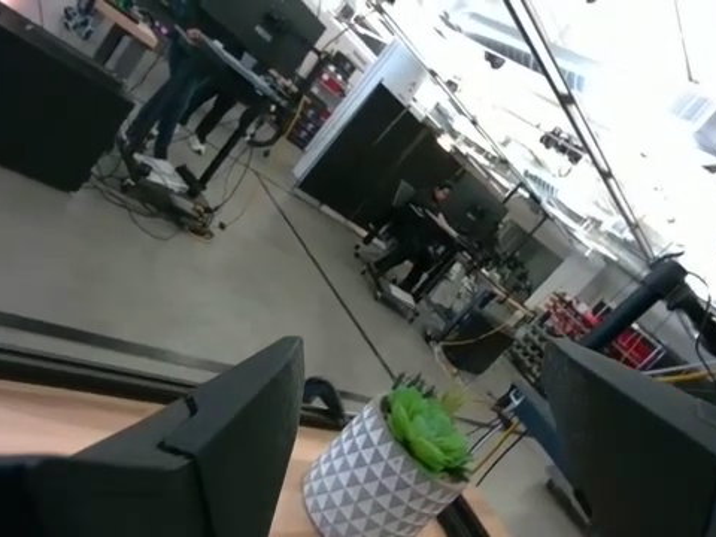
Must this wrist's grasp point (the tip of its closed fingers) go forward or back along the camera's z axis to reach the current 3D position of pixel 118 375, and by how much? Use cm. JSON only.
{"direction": "forward", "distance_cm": 36.3}

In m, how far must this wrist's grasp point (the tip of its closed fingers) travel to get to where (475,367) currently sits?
4.854

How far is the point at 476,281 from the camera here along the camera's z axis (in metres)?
5.009

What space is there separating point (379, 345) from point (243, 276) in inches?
50.16

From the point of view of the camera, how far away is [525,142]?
17.645ft

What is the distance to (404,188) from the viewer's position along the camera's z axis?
531.6 centimetres

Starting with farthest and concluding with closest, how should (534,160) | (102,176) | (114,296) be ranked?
(534,160)
(102,176)
(114,296)

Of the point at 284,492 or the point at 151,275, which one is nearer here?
the point at 284,492

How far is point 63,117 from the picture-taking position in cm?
235.1

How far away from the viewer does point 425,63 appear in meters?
5.503

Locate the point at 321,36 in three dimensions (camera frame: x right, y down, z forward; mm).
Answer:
(-239, -1545, 3238)

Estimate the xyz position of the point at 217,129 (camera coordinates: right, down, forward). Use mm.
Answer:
(-1061, -1055, 3715)

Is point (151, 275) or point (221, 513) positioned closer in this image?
point (221, 513)

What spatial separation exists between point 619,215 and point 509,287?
146.5 centimetres

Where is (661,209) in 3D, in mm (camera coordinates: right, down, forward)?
(3148, -612, 4832)

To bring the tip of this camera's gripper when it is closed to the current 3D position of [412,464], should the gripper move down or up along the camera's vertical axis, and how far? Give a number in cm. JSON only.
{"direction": "down", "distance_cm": 18.0}

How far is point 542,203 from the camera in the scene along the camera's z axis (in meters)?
5.412

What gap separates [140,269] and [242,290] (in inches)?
28.13

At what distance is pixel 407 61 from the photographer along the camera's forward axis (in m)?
5.453

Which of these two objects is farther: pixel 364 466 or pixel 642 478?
pixel 364 466

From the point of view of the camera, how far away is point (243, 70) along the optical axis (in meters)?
3.161

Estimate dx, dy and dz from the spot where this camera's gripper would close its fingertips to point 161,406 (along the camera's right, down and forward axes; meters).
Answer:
(-0.216, 0.121, 0.392)

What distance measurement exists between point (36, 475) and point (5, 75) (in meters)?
2.735

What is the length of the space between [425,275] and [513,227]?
1.127m

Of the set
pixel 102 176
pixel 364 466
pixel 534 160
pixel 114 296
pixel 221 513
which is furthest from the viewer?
pixel 534 160

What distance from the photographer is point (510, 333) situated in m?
4.587

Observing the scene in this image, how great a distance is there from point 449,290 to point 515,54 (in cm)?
259.7
